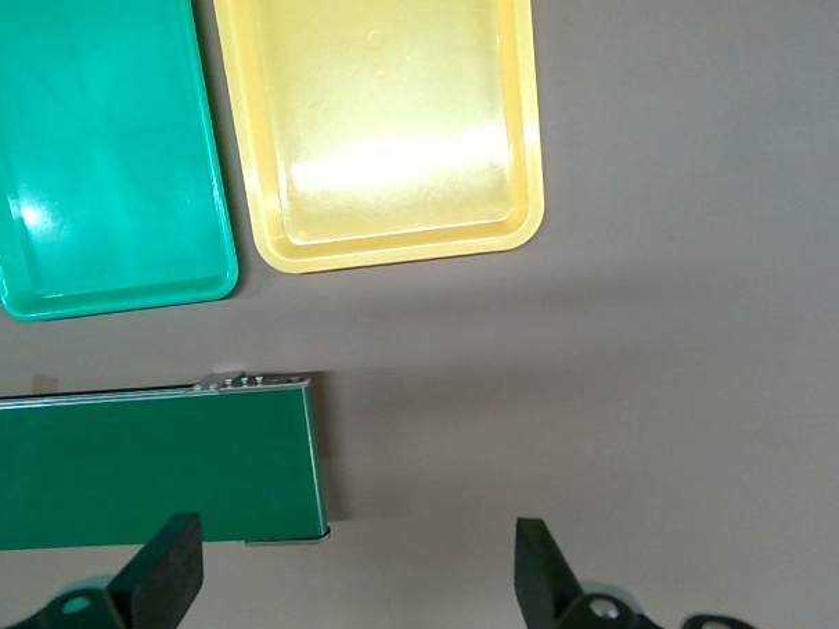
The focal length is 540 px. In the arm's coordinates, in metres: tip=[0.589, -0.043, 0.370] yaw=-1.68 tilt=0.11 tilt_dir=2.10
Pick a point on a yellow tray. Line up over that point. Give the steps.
Yellow tray: pixel (385, 114)
Spot straight below the gripper: (417, 327)
Gap right in the image ~ -0.028 m
Gap up in the image ~ 0.199 m
Image right, in the arm's axes = (cos(yaw), sin(yaw)) = (cos(-1.68), sin(-1.68)) = (-0.109, -0.994)
Image up, in the arm's axes = (-sin(yaw), cos(yaw)) = (0.994, -0.109)
Move = gap right * image right + gap up * image up = -0.028 * (-0.109, -0.994) + 0.199 * (0.994, -0.109) = (0.201, 0.006) m
Goal = tip + move = (0.589, -0.043) + (0.201, 0.006) = (0.790, -0.037) m
Length of the move = sqrt(0.201**2 + 0.006**2) = 0.201 m
Lined up to begin with (within 0.02 m)? 0.201 >= 0.02, so no
